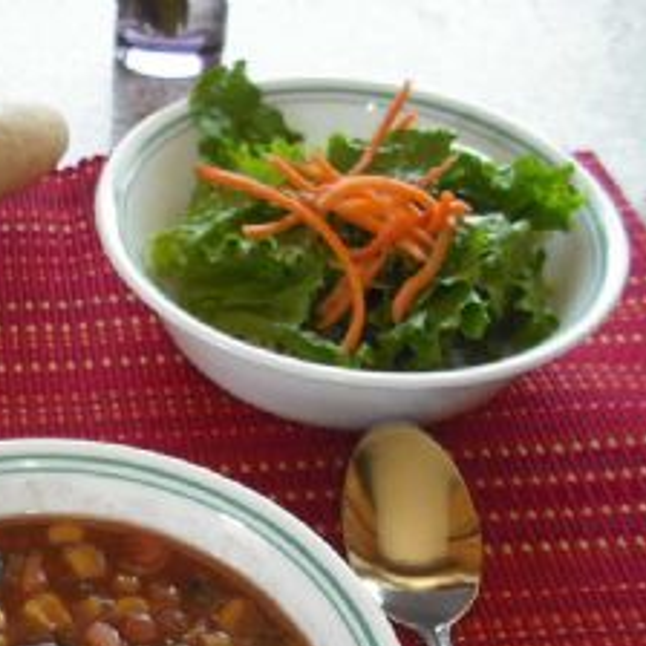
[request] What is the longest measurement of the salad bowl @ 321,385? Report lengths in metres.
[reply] 0.159
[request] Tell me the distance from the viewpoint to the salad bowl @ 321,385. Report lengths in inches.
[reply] 21.5
